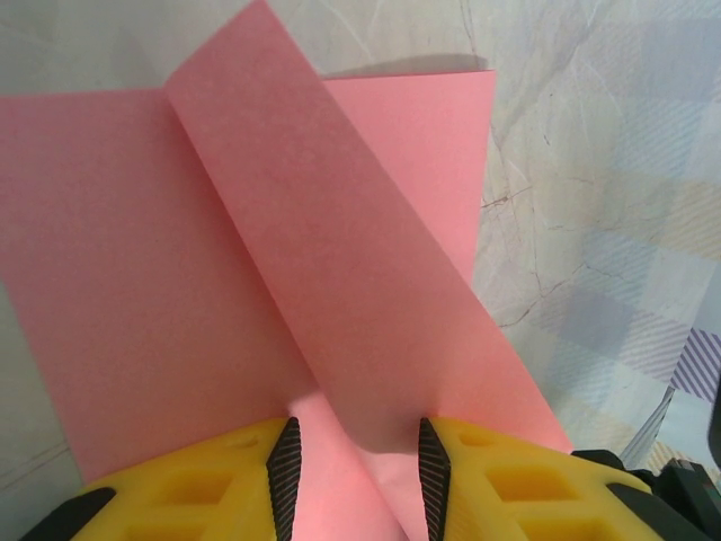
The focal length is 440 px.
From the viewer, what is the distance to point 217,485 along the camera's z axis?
0.070 metres

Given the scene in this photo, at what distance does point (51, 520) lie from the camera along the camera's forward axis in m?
0.056

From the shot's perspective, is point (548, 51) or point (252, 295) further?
point (548, 51)

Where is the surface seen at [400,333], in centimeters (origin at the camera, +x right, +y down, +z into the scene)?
(0.9, 1.2, 8.8)

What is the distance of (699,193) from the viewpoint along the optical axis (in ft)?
0.957

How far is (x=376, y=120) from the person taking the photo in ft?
0.268

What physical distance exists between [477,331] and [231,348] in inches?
1.98

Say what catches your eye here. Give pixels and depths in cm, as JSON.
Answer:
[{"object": "paper", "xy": [113, 259], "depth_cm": 5.8}]

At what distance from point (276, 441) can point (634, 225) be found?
0.697ft

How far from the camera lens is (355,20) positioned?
71mm

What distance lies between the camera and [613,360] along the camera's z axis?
27.9cm

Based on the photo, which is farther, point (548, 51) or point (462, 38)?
point (548, 51)

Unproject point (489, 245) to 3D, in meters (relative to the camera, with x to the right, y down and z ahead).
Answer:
(0.038, -0.008, 0.124)

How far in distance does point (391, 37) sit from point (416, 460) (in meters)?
0.089

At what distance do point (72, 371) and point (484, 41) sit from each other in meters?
0.098

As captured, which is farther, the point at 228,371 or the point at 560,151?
the point at 560,151

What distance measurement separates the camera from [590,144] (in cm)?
15.0

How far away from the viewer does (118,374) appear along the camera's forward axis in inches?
2.51
